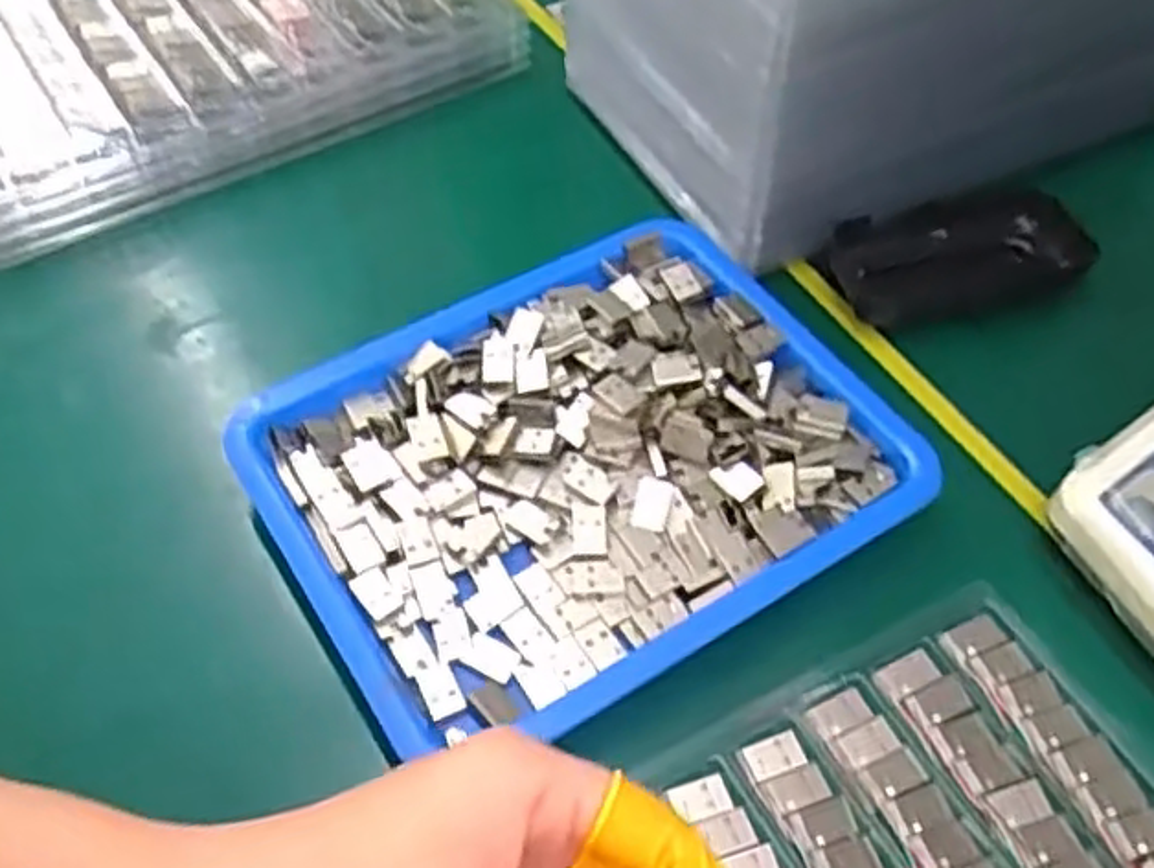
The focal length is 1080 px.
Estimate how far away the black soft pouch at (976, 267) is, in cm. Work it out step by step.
Edge pixels: (835, 284), (1085, 228)
Physical span ≈ 11.3 cm
Span in pixels = √((1085 - 835)² + (284 - 228)²) = 256 px
Distance from the camera = focal length · physical span / span in pixels = 1080 · 11.3 / 256 = 47.7 cm
